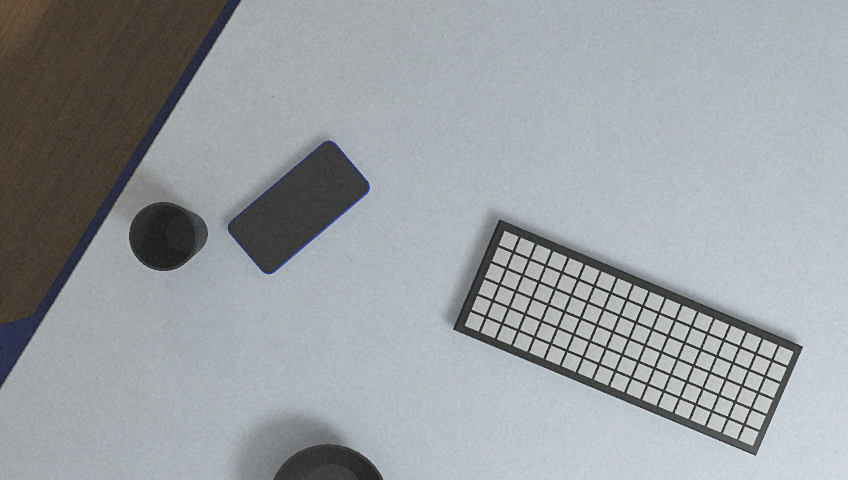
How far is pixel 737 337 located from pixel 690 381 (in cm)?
6.9

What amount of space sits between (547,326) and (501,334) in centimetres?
5.0

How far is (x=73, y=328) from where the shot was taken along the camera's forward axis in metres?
1.163

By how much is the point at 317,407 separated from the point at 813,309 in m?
0.555

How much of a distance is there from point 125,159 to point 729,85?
1.218m

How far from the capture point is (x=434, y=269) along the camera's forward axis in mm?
1160

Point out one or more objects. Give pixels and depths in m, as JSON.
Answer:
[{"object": "cup", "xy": [166, 236], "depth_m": 1.155}]

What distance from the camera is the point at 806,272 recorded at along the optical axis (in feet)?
3.805

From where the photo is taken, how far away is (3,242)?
5.358 feet

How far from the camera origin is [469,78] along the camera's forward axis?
1152mm

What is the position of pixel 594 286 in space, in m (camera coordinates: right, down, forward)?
(0.185, 0.050, 1.147)

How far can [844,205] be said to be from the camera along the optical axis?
3.796 ft

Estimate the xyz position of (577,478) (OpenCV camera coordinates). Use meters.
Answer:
(0.169, 0.263, 1.169)

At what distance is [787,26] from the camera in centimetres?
114.9

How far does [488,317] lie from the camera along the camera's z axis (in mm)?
1148
